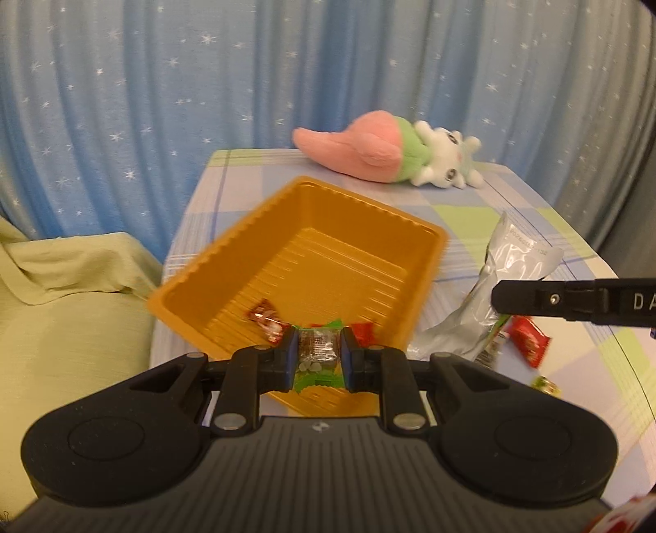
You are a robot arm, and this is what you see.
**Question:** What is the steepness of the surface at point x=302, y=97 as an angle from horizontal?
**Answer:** 88°.

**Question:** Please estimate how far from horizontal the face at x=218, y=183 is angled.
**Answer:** 0°.

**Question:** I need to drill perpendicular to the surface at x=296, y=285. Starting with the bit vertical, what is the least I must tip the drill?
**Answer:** 1°.

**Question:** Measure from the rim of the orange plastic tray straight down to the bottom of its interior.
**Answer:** 6.5 centimetres.

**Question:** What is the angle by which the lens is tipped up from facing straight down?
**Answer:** 46°.

